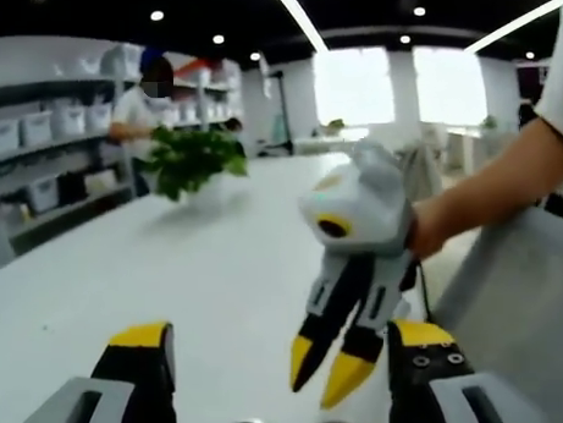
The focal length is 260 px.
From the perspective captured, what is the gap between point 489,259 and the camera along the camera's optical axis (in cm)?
22.9

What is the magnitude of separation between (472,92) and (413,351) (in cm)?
568.3

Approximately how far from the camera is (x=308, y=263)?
0.484m

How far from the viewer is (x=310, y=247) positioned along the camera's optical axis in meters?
0.544

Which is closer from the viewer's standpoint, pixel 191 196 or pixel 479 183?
pixel 479 183

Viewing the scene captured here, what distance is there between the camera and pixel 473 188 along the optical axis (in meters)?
0.225

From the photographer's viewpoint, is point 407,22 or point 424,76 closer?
point 407,22

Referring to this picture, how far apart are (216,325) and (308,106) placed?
199.02 inches

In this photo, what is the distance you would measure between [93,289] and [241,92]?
16.474 ft

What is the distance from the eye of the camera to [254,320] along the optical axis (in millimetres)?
347

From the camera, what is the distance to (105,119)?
1.847 metres

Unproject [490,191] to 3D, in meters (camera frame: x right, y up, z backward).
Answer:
(0.223, 0.020, -0.211)

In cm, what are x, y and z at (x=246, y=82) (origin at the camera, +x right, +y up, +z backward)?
(-70.5, 260.2, -476.6)

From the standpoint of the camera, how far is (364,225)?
0.170m

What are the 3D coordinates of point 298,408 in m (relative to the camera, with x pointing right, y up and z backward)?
(0.019, -0.197, -0.205)

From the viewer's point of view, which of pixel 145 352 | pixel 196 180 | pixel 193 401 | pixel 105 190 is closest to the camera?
pixel 145 352

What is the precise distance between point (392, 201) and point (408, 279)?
0.195 feet

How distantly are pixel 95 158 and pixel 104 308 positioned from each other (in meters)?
2.620

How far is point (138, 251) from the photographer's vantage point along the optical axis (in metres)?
0.604

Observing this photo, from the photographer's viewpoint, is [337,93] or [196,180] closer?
[196,180]

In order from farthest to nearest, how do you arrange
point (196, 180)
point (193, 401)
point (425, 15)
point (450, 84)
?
1. point (450, 84)
2. point (425, 15)
3. point (196, 180)
4. point (193, 401)

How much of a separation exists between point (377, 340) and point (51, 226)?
2.742 meters

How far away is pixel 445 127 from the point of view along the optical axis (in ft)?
13.111
